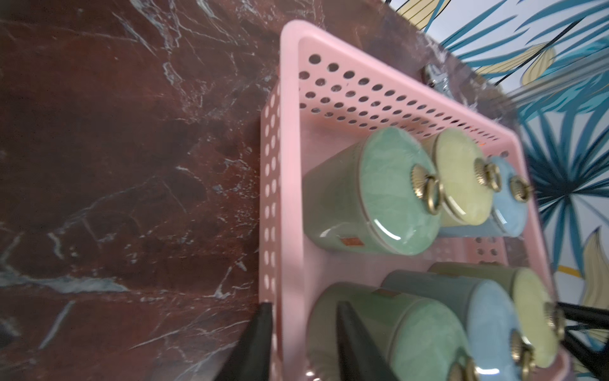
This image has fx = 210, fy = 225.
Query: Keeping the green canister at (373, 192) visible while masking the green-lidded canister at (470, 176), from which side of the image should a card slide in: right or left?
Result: Right.
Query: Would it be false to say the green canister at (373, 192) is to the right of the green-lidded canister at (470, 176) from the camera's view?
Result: Yes.
